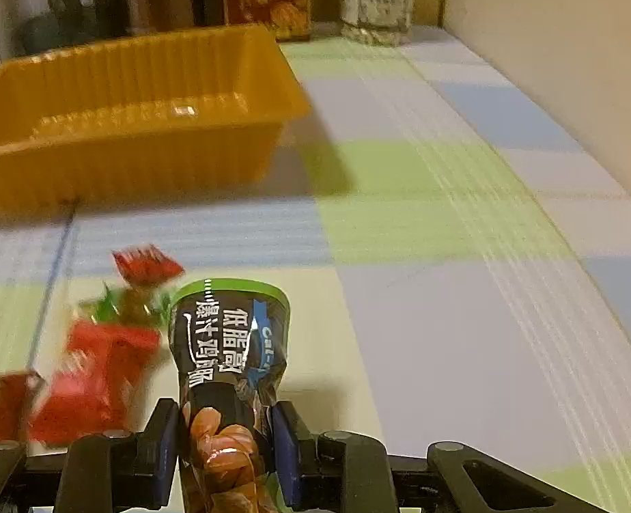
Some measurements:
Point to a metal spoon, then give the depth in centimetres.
Not found.

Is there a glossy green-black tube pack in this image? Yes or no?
Yes.

